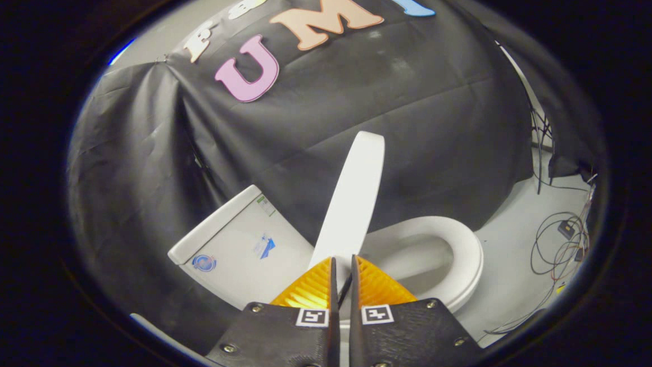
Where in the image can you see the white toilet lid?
(352, 198)

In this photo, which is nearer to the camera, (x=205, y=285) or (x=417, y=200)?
(x=205, y=285)

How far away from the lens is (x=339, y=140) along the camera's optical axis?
65.9cm

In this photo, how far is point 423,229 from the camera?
0.377 m

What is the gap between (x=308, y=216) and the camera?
871mm

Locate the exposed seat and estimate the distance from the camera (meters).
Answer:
[459, 254], 0.264 meters

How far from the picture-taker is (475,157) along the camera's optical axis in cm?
50.9

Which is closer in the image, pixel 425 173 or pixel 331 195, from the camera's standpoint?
pixel 425 173

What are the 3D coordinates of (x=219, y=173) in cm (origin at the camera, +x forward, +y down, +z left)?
(78.3, -5.6, 51.4)

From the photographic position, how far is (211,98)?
0.725m

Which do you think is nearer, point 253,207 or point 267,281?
point 267,281

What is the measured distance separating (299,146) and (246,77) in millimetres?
466

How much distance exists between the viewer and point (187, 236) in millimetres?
287

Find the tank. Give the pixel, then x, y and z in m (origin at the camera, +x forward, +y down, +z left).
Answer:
[240, 243], at (0.385, 0.159, 0.207)

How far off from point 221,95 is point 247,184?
1.770 feet

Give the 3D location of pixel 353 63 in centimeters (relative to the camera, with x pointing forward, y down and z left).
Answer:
(51.4, -48.6, -8.4)

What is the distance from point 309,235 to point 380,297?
0.898m

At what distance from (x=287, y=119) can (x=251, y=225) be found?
1.580 ft

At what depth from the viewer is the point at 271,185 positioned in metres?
0.846

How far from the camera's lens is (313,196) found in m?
0.810
